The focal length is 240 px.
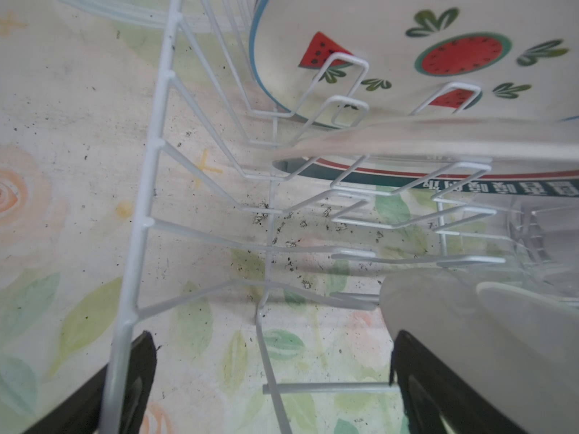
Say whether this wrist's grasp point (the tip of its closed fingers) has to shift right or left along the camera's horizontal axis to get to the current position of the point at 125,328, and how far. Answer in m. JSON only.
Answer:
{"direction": "left", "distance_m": 0.040}

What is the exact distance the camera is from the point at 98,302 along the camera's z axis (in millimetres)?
161

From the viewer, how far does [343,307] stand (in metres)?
0.20

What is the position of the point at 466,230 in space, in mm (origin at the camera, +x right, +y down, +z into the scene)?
(170, 12, 246)

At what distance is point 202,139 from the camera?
19.8 cm

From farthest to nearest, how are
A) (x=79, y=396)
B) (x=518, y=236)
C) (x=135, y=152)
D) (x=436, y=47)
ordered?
1. (x=518, y=236)
2. (x=135, y=152)
3. (x=436, y=47)
4. (x=79, y=396)

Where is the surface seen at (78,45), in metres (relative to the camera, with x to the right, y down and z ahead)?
(-0.175, -0.133, 0.187)

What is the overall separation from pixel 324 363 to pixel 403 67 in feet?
0.63

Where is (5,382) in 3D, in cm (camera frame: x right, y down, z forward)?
(-17.3, 9.5, 14.2)

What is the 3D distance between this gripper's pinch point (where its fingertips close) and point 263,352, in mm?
98

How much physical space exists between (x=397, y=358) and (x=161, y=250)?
16.0 centimetres

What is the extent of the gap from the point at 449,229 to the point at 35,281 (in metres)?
0.33

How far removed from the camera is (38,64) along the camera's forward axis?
177 millimetres

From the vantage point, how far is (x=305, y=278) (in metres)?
0.20

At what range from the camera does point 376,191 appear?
9.01 inches

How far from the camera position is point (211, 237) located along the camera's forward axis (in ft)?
0.61

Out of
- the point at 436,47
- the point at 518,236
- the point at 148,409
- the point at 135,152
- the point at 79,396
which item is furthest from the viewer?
the point at 518,236

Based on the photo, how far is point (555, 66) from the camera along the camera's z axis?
0.397ft

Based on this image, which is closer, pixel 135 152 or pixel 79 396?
pixel 79 396

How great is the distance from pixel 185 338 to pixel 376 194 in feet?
0.62

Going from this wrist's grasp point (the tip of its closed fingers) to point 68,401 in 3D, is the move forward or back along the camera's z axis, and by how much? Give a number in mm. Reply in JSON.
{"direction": "back", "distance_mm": 35}

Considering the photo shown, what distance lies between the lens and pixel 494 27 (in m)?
0.10

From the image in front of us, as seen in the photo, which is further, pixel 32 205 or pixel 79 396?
pixel 32 205

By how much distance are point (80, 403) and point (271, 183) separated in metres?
0.17

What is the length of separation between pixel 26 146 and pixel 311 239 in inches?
8.79

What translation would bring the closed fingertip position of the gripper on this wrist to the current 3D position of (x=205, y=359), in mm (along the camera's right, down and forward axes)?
(-54, 45, 76)

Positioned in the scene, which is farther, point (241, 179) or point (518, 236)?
point (518, 236)
